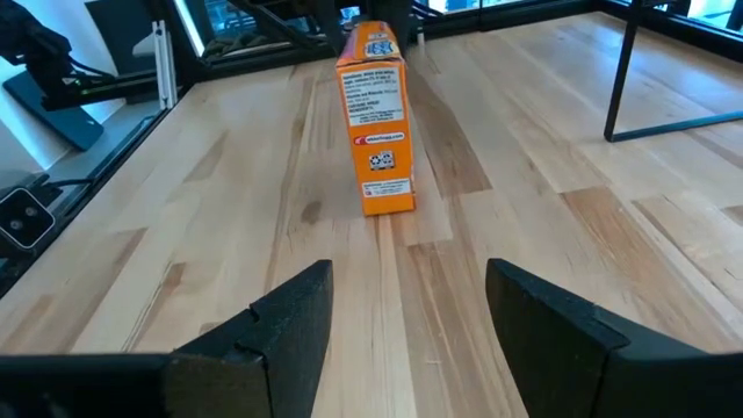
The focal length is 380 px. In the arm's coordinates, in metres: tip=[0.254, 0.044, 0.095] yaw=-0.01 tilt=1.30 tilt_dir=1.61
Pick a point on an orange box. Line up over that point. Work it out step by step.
Orange box: pixel (369, 67)
Where the gripper would land: below the picture
Offset right in the picture: about -0.015 m
Offset up in the picture: about 0.160 m
Picture right, in the arm's axes = (cos(yaw), sin(yaw)) = (cos(-0.01), sin(-0.01)) = (1.000, -0.010)
Picture up, in the arm's axes = (-sin(yaw), cos(yaw)) = (0.010, 1.000)
Move = offset right * picture right + offset up * picture up = -0.015 * (1.000, -0.010) + 0.160 * (0.010, 1.000) = (-0.013, 0.160) m
Target = tip + move = (0.254, 0.044) + (-0.013, 0.160) = (0.241, 0.204) m
Distance to move = sqrt((-0.013)^2 + 0.160^2) = 0.161 m
Lined up before moving (within 0.02 m)? 0.161 >= 0.02, so no
